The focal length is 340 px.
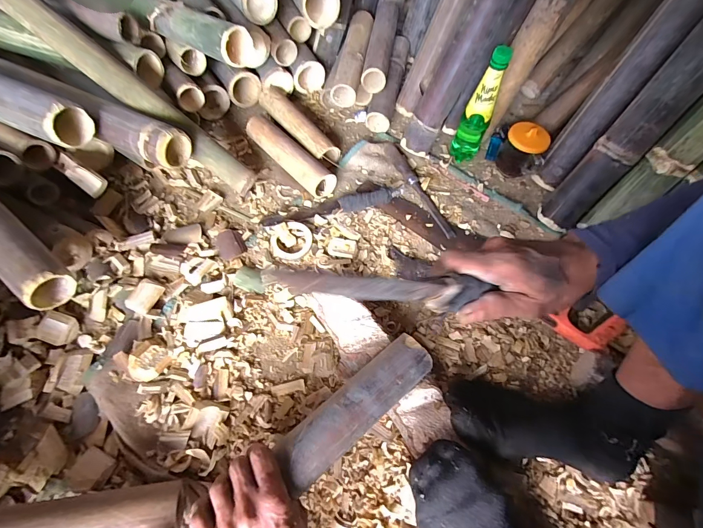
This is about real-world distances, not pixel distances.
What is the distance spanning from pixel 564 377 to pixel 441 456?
0.851ft

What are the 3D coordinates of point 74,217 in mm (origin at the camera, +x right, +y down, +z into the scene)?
(-461, -77, 562)

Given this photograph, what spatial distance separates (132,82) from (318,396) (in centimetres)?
58.6

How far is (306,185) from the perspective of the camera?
2.111ft

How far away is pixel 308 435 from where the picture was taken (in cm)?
38.1

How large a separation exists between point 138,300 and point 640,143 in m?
0.817

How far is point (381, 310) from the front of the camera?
1.822ft

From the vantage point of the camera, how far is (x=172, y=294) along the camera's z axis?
0.556 m

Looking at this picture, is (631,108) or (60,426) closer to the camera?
(60,426)

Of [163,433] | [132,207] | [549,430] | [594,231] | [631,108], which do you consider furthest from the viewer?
[132,207]

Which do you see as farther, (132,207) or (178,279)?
(132,207)

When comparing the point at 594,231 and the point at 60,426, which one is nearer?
the point at 594,231

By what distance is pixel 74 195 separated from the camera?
620 mm

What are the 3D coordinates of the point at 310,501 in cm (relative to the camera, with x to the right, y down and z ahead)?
(-5.3, 30.3, 43.1)

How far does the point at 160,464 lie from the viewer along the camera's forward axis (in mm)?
434

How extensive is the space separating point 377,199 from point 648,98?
0.431 meters

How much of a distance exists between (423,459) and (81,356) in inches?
19.62

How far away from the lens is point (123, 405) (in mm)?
456

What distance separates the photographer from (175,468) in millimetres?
423

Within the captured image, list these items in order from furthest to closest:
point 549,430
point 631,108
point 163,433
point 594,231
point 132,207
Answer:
1. point 132,207
2. point 631,108
3. point 163,433
4. point 549,430
5. point 594,231

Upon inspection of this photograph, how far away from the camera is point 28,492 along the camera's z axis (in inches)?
16.58

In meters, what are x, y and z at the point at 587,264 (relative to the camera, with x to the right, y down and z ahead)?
(0.212, 0.001, 0.304)

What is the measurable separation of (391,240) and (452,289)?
0.349 metres
